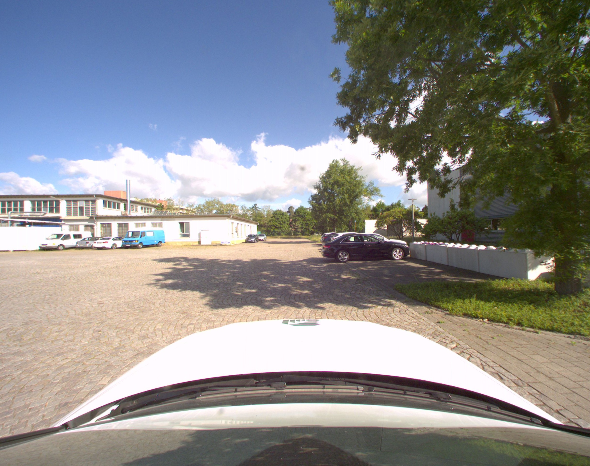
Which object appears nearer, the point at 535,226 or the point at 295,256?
the point at 535,226

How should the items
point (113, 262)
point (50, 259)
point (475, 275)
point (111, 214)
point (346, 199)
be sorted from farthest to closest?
1. point (111, 214)
2. point (346, 199)
3. point (50, 259)
4. point (113, 262)
5. point (475, 275)

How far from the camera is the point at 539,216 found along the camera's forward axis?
4349 mm

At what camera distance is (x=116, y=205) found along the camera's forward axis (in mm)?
36023

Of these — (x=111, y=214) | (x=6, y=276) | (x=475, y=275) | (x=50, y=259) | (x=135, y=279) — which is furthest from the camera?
(x=111, y=214)

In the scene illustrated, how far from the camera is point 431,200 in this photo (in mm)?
29313

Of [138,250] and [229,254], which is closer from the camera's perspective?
[229,254]

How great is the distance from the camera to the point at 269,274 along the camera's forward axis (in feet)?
30.0

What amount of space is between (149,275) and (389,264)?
1095cm

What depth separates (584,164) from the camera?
13.4 feet

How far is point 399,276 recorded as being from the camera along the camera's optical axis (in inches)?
303

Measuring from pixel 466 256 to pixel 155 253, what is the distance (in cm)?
2377

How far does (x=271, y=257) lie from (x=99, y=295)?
34.7ft

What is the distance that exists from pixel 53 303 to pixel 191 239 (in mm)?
27698

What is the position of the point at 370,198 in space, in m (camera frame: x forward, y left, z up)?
(49.79, -16.58, 7.39)

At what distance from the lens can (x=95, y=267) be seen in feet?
41.3

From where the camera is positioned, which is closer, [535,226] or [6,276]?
[535,226]

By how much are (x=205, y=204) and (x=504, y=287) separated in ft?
272

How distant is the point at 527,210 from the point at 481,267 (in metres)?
4.08

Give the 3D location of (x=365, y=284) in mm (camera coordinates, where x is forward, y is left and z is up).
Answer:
(6780, -2101, -1519)

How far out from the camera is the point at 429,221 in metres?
20.1

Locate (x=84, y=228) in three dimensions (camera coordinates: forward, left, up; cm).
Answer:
(3317, 3034, 65)

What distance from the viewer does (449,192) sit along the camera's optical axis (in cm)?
704
